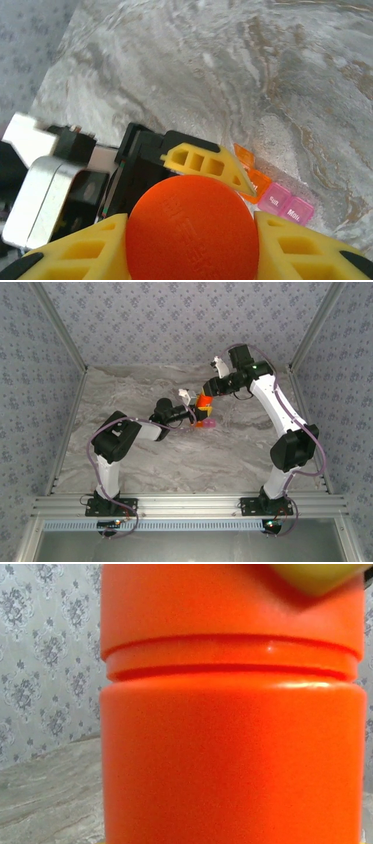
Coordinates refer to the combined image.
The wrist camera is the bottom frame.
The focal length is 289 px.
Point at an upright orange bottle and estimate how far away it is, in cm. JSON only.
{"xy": [230, 785], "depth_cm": 4.4}
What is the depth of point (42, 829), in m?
0.33
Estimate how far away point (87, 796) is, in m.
0.40
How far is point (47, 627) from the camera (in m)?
0.47
